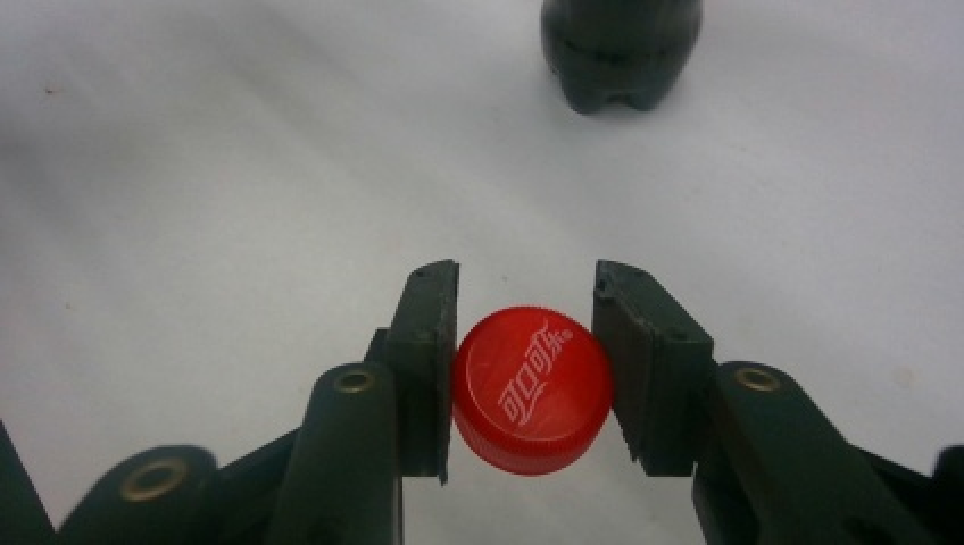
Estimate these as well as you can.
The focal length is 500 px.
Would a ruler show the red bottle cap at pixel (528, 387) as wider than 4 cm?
no
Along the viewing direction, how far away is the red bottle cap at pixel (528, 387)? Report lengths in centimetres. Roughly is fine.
8 cm
